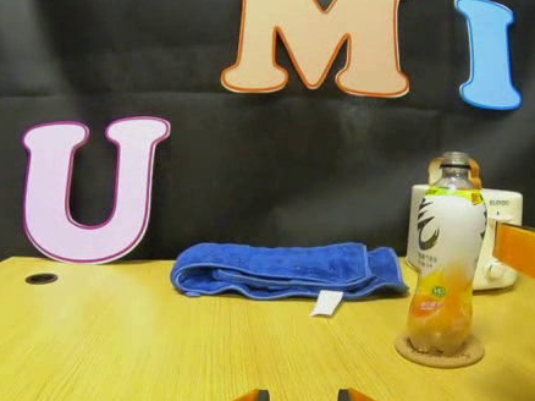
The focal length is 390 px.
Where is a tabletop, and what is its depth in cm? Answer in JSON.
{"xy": [16, 375], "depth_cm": 25.4}
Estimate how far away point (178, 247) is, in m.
0.80
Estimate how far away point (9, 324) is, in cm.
35.7
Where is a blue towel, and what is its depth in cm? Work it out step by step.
Location: (287, 268)
Opposite edges: (171, 272), (401, 270)
Span in pixels = sqrt((401 - 171)**2 + (272 - 270)**2) = 230 px
Actual span ~ 39.2 cm
Depth = focal length * actual span / span in pixels = 390 * 39.2 / 230 = 66.5 cm
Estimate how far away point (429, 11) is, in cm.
78.6
